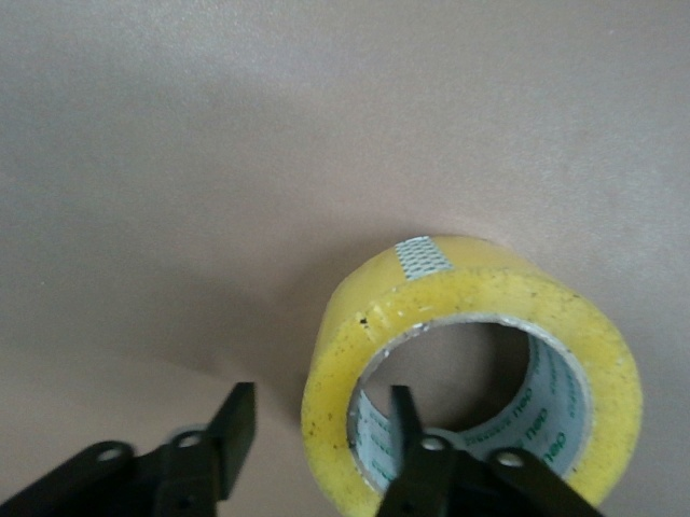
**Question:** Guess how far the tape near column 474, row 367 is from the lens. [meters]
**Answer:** ~0.182 m.

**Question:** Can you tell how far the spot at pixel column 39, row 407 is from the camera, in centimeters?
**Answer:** ~19.4 cm.

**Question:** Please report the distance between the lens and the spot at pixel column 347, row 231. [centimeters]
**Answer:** ~16.9 cm.

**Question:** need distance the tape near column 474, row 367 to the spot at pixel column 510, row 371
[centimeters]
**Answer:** ~1.5 cm.

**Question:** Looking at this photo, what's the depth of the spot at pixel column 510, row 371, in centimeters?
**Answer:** ~18.1 cm.

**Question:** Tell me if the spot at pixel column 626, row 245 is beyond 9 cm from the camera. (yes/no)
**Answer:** Yes.

